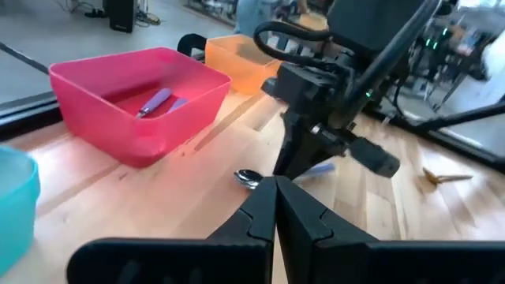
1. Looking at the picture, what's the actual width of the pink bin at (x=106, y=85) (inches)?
7.4 inches
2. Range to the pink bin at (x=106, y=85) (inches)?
12.7 inches
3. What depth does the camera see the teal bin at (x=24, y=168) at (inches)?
6.2 inches
